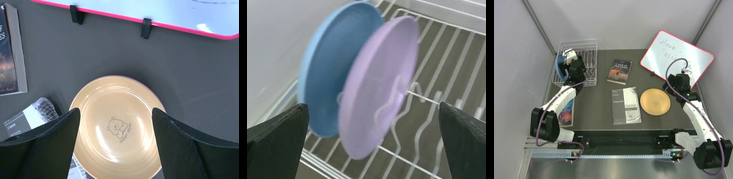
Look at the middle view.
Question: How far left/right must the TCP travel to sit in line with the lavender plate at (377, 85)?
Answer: right: 6 millimetres

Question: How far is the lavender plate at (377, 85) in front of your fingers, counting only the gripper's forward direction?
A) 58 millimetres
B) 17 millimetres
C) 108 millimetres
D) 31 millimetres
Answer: C

